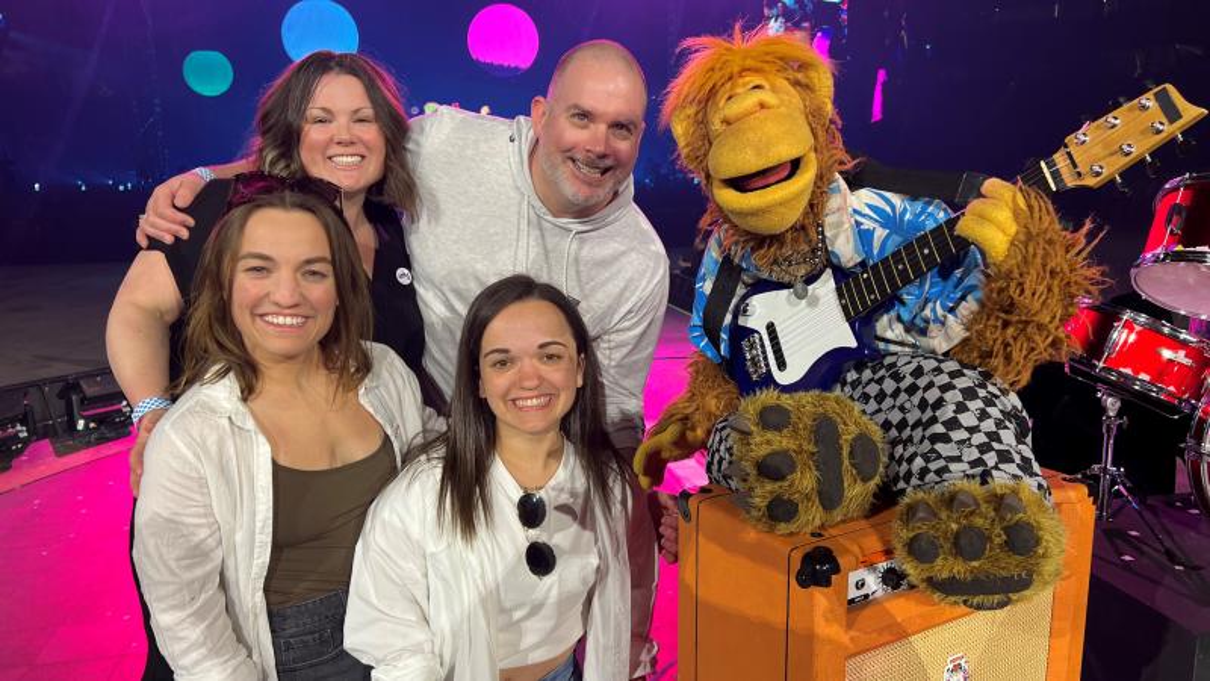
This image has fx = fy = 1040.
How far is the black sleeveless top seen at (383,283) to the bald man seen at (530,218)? 0.25 m
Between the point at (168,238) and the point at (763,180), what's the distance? 0.81 m
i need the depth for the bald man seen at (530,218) 1.61 m
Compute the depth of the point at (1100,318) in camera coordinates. 2.18 m
